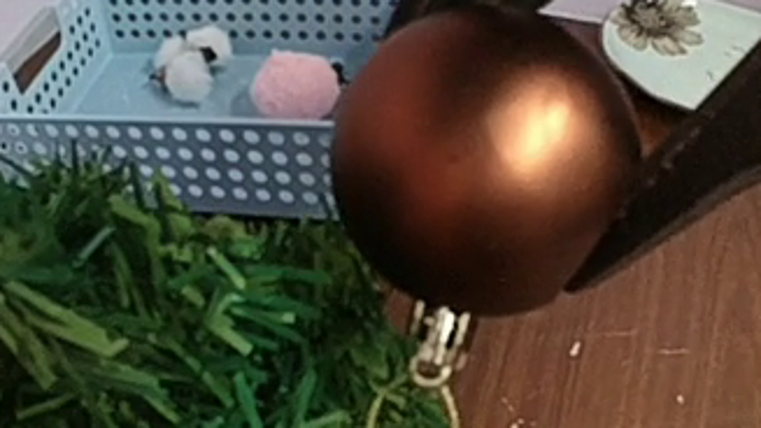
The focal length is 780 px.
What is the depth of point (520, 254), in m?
0.105
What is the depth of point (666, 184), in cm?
10.2
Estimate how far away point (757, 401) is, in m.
0.381
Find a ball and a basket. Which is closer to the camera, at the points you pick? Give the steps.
Ball: at (485, 140), depth ≈ 10.2 cm
Basket: at (70, 94), depth ≈ 59.0 cm
Depths: 10.2 < 59.0
Closer: ball
